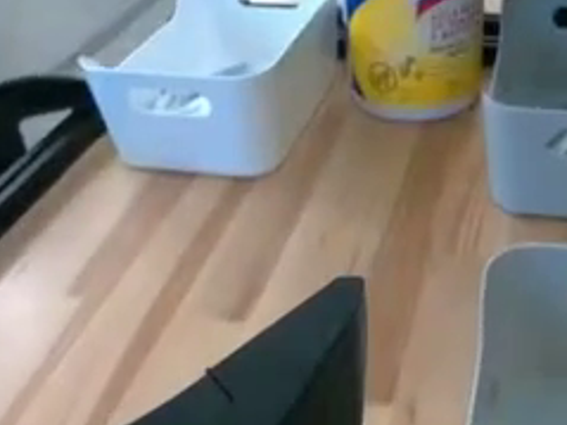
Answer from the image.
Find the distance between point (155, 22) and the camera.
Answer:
I'd say 3163 mm.
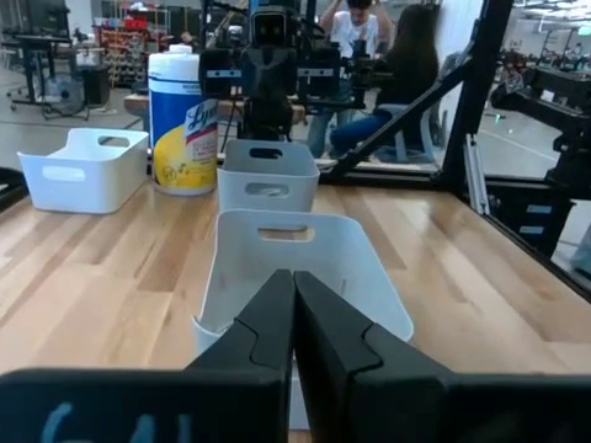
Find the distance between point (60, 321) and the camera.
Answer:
I'd say 336 mm.
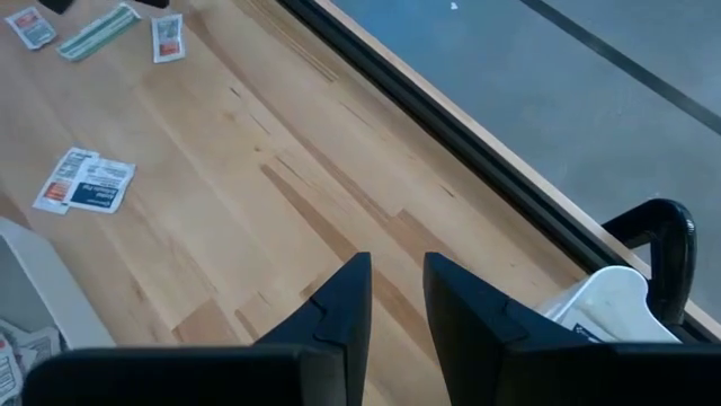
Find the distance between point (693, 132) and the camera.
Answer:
I'd say 1398 mm.
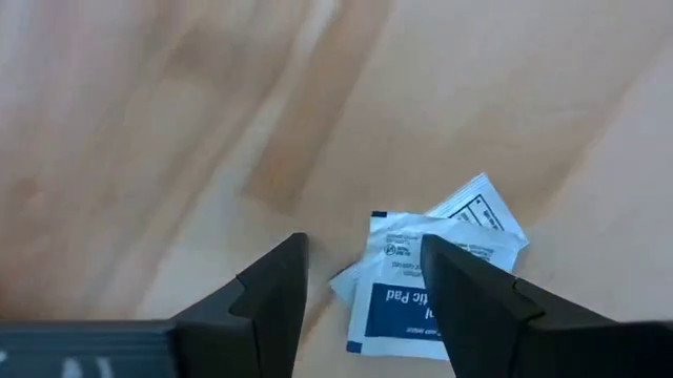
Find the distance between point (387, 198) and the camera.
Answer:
I'd say 112 mm.
